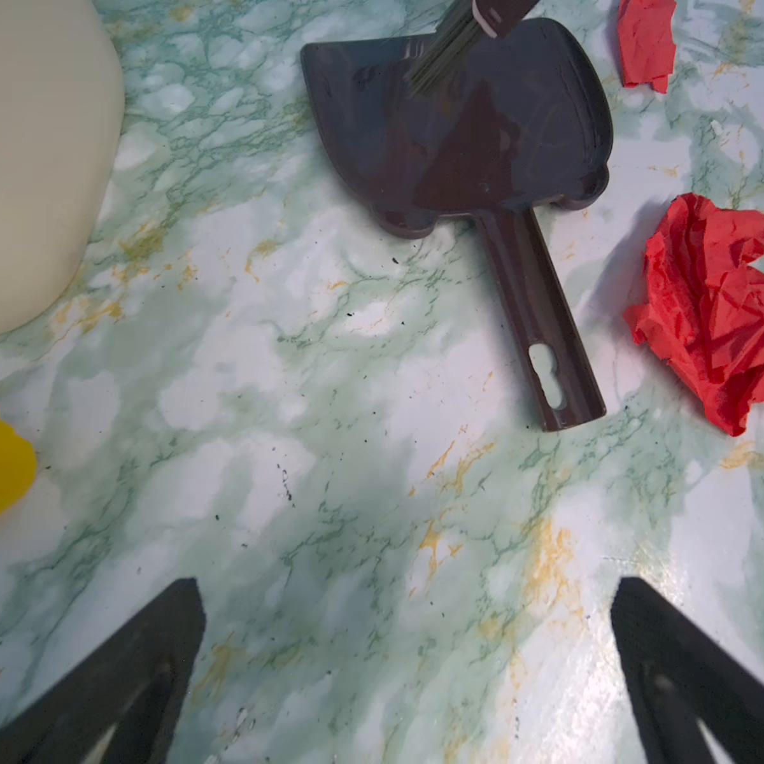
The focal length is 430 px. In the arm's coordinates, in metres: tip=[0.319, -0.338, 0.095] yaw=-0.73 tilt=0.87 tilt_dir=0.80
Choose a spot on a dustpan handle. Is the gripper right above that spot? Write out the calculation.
Dustpan handle: at (538, 314)
Where the gripper would land: (392, 579)
Error right in the picture ≈ 0.068 m
Error up in the picture ≈ 0.105 m
Picture right, in the arm's axes = (cos(yaw), sin(yaw)) = (cos(-0.73), sin(-0.73)) = (0.745, -0.667)
Picture up, in the arm's axes = (-sin(yaw), cos(yaw)) = (0.667, 0.745)
Move = error right * picture right + error up * picture up = 0.068 * (0.745, -0.667) + 0.105 * (0.667, 0.745) = (0.121, 0.033) m
Target = tip + move = (0.319, -0.338) + (0.121, 0.033) = (0.440, -0.305) m
Distance to move = sqrt(0.121^2 + 0.033^2) = 0.125 m
Lined up (within 0.02 m)? 0.125 >= 0.02, so no
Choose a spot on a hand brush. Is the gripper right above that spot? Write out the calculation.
Hand brush: at (457, 33)
Where the gripper would land: (392, 579)
Error right in the picture ≈ 0.022 m
Error up in the picture ≈ 0.178 m
Picture right, in the arm's axes = (cos(yaw), sin(yaw)) = (cos(-0.73), sin(-0.73)) = (0.745, -0.667)
Picture up, in the arm's axes = (-sin(yaw), cos(yaw)) = (0.667, 0.745)
Move = error right * picture right + error up * picture up = 0.022 * (0.745, -0.667) + 0.178 * (0.667, 0.745) = (0.135, 0.118) m
Target = tip + move = (0.319, -0.338) + (0.135, 0.118) = (0.454, -0.220) m
Distance to move = sqrt(0.135^2 + 0.118^2) = 0.179 m
Lined up (within 0.02 m)? 0.179 >= 0.02, so no
